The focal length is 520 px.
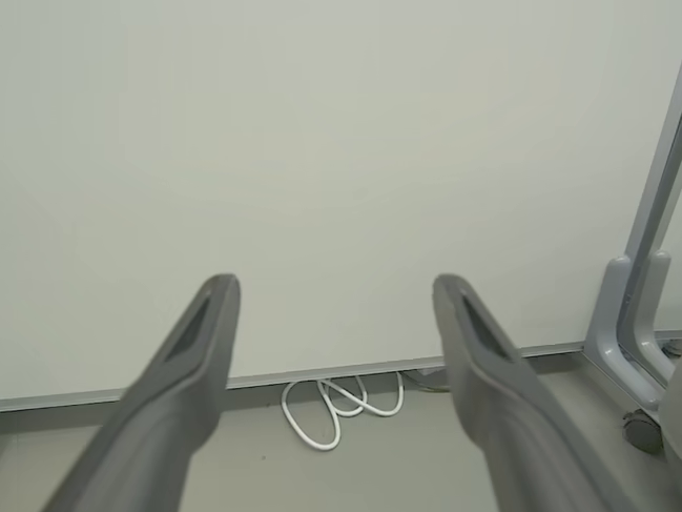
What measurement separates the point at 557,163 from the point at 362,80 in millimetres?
302

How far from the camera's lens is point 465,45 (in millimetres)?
608

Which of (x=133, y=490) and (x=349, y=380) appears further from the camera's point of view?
(x=349, y=380)

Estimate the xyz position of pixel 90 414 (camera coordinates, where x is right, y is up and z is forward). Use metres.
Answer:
(-0.385, -0.244, 0.795)

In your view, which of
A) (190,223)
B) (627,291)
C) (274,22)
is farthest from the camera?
(627,291)

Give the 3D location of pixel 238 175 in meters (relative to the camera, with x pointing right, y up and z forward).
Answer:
(-0.125, 0.098, 0.626)

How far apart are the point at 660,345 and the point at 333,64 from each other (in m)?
0.789

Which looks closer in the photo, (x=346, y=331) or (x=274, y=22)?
(x=274, y=22)

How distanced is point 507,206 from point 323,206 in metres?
0.260

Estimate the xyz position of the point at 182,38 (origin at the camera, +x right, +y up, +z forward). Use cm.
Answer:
(-17.0, 23.3, 54.9)

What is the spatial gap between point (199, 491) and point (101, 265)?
0.320 metres

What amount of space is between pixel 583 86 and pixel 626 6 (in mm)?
105

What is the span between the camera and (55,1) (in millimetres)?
513

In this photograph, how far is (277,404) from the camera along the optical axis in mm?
828

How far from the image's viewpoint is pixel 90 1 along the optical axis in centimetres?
52.0

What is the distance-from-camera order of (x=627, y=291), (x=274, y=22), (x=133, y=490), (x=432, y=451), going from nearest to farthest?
(x=133, y=490)
(x=274, y=22)
(x=432, y=451)
(x=627, y=291)

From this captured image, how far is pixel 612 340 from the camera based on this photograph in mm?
851

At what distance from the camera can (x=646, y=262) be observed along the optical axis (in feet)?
2.708

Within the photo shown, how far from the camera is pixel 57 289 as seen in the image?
0.648 metres

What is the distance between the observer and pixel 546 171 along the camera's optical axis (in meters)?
0.707

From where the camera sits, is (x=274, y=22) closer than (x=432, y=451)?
Yes

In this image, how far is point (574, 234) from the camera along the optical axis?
0.762 m

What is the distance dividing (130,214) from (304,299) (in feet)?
0.819
